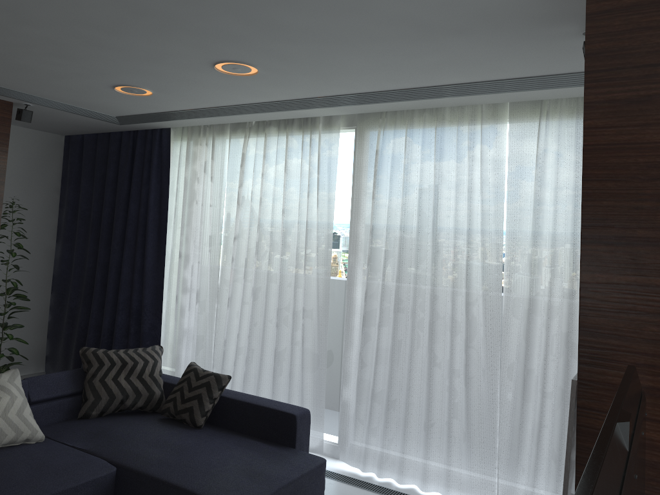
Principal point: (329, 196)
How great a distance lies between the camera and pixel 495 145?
12.2ft

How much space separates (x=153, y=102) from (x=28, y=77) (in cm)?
84

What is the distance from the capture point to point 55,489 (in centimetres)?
283

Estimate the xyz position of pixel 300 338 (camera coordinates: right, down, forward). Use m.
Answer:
(-0.23, 1.10, 4.43)

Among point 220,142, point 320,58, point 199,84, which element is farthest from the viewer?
point 220,142

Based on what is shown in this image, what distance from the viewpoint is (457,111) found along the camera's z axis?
12.7 ft

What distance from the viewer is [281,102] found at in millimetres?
3962

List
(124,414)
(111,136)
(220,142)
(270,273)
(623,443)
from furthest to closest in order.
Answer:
(111,136) > (220,142) > (270,273) > (124,414) > (623,443)

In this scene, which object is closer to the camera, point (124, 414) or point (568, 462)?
point (568, 462)

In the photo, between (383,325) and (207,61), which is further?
(383,325)

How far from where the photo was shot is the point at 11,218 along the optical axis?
5.56 metres

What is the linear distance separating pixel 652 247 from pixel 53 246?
5.71 metres

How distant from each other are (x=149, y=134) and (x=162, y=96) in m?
1.46

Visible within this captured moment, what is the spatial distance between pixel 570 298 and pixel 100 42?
2.98 metres

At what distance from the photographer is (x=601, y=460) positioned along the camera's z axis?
86 centimetres

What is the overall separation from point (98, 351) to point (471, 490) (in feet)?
8.82

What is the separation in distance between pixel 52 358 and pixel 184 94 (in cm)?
352

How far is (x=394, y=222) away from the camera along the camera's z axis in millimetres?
4060

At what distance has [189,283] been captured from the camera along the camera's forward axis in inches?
200

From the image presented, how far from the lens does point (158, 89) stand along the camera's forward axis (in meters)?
3.83

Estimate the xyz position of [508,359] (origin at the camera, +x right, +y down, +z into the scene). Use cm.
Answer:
(111, 102, 355)

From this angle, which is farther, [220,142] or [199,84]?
[220,142]

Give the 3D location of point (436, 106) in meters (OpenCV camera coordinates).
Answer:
(0.72, -0.61, 3.86)
